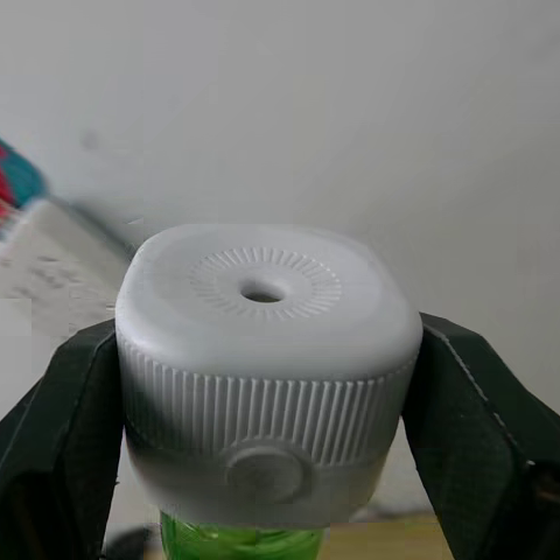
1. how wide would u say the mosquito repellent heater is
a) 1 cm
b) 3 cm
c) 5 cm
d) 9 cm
c
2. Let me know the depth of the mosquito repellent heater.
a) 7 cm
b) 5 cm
a
